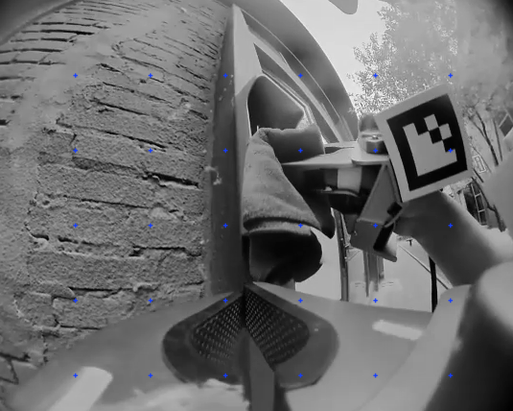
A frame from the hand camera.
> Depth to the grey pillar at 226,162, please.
Close to 23.4 centimeters.
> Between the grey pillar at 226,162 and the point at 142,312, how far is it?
They're about 28.1 centimeters apart.
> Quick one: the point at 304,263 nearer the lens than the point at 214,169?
yes
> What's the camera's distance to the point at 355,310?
It's about 5.8 centimeters away.
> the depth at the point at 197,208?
27.2 centimeters.
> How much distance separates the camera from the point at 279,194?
Its depth is about 11.3 centimeters.
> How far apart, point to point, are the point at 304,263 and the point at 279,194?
6.2 centimeters
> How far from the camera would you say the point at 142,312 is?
Estimated at 15.0 centimeters.
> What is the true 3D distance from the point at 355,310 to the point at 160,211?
27.5 centimeters
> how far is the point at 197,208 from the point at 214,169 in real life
They're about 8.4 centimeters apart.
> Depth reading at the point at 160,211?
21.9 centimeters, roughly.
